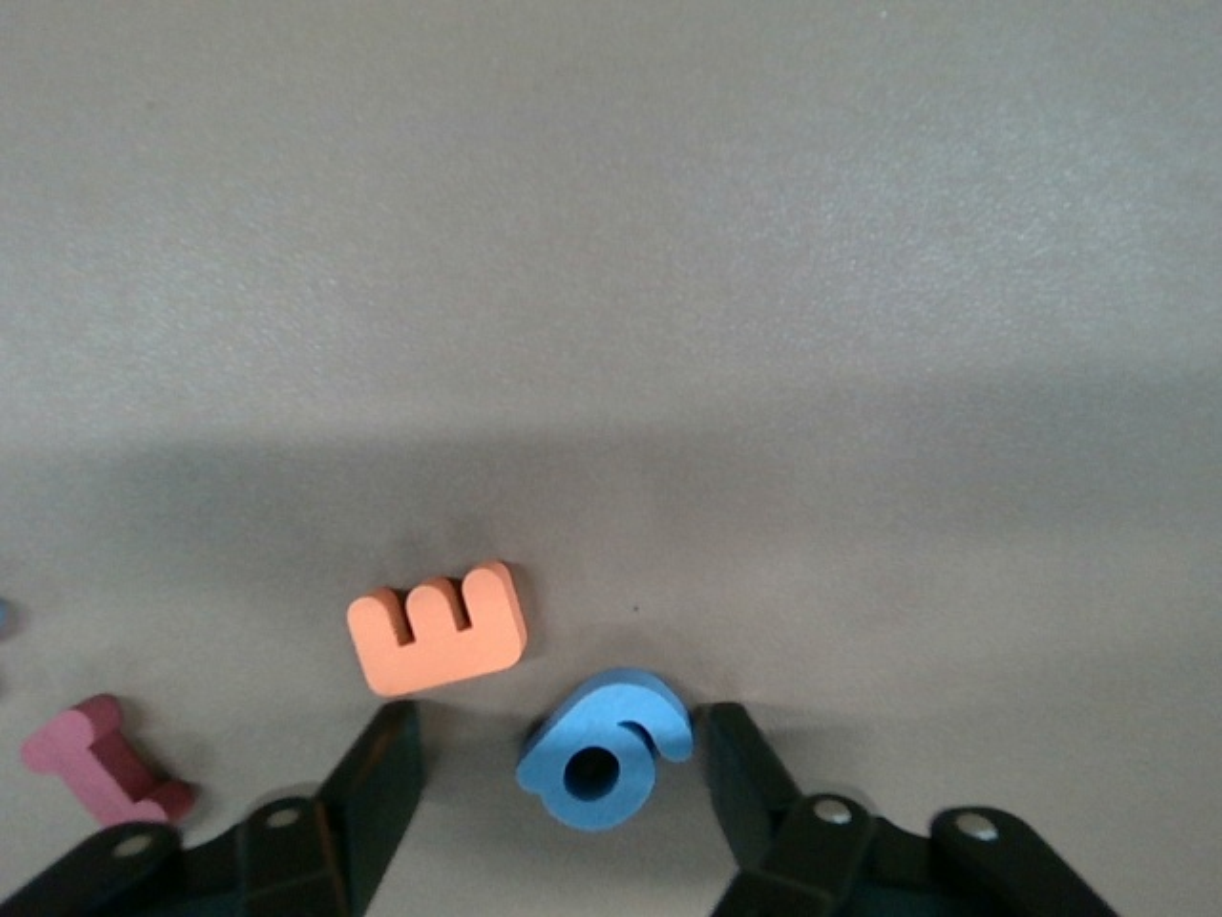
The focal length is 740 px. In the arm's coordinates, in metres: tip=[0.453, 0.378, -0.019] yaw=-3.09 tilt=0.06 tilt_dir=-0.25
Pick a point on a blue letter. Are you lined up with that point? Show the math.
Blue letter: pixel (602, 751)
Going straight down, the gripper lands at: (566, 730)
Error right in the image ≈ 0.009 m
Error up in the image ≈ 0.002 m
Image right, in the arm's axes = (cos(yaw), sin(yaw)) = (cos(-3.09), sin(-3.09)) = (-0.999, -0.052)
Image up, in the arm's axes = (-sin(yaw), cos(yaw)) = (0.052, -0.999)
Move = error right × image right + error up × image up = 0.009 × (-0.999, -0.052) + 0.002 × (0.052, -0.999) = (-0.009, -0.002) m
Target = tip + move = (0.453, 0.378) + (-0.009, -0.002) = (0.444, 0.376) m
Length of the move = √((-0.009)² + (-0.002)²) = 0.009 m
Lined up (within 0.02 m)? 0.009 < 0.02, so yes
